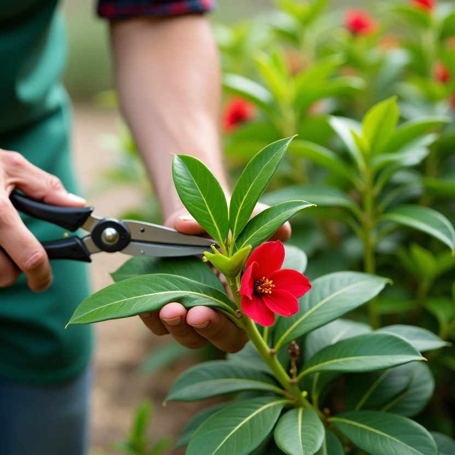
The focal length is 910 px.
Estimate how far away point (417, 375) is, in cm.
69.4
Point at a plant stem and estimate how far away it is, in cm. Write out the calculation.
Pixel: (369, 241)
Endpoints: (367, 169), (374, 328)
Apparent size = √((374 - 367)² + (328 - 169)²) = 159 px
True size ≈ 14.3 cm
Depth = focal length · true size / apparent size = 910 · 14.3 / 159 = 81.8 cm
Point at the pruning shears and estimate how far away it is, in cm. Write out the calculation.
Pixel: (107, 234)
Endpoints: (11, 202), (209, 248)
Apparent size = √((209 - 11)² + (248 - 202)²) = 203 px
True size ≈ 15.4 cm
Depth = focal length · true size / apparent size = 910 · 15.4 / 203 = 69.0 cm
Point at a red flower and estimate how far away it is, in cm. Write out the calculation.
Pixel: (270, 285)
Endpoints: (270, 241), (270, 325)
Apparent size = 325 - 241 = 84 px
True size ≈ 5.4 cm
Depth = focal length · true size / apparent size = 910 · 5.4 / 84 = 58.5 cm
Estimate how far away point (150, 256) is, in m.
0.681
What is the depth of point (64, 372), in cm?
83.6
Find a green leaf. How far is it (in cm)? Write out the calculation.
Pixel: (149, 297)
Endpoints: (76, 308), (223, 291)
Apparent size = √((223 - 76)² + (308 - 291)²) = 148 px
True size ≈ 9.6 cm
Depth = focal length · true size / apparent size = 910 · 9.6 / 148 = 59.0 cm
